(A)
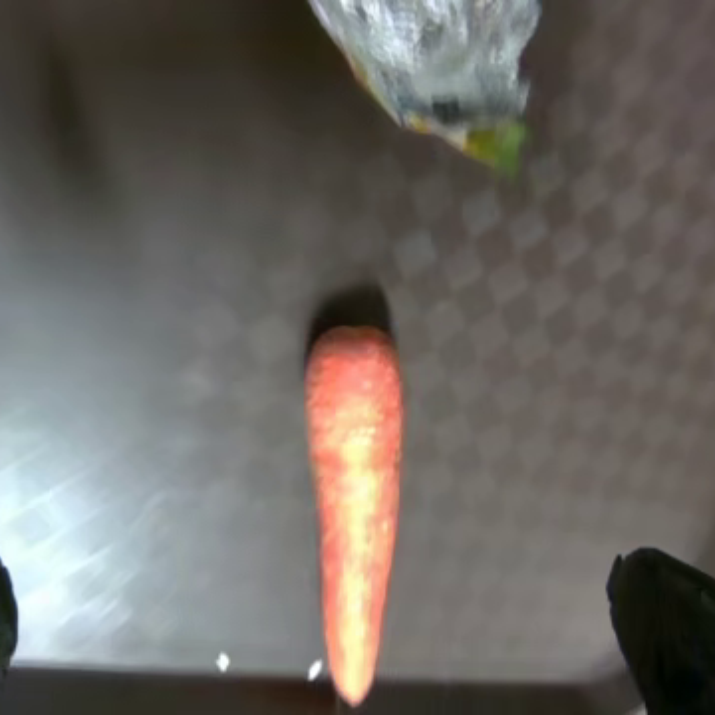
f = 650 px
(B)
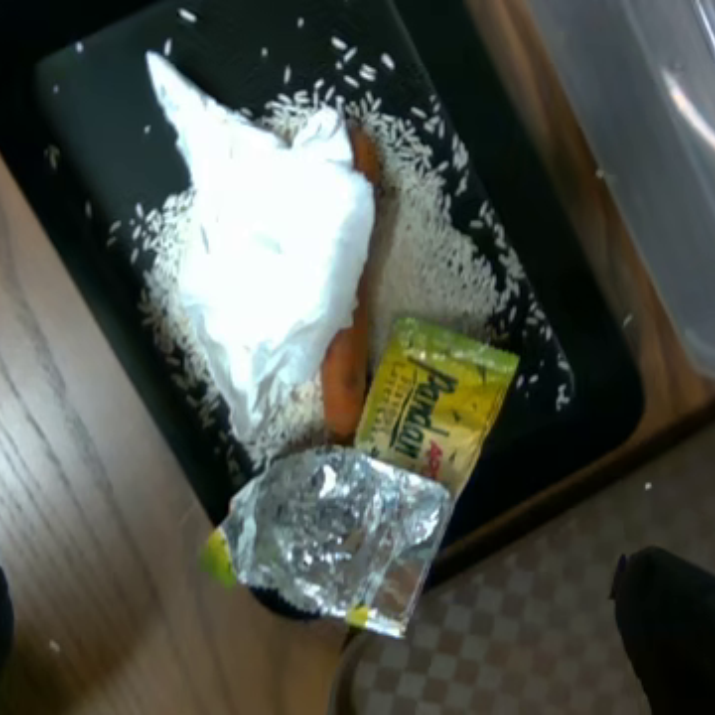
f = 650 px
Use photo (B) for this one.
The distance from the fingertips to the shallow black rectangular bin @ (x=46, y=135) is 24 cm.
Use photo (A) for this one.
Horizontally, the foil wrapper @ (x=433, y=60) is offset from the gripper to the right.
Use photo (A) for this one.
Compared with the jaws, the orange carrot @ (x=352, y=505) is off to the right.
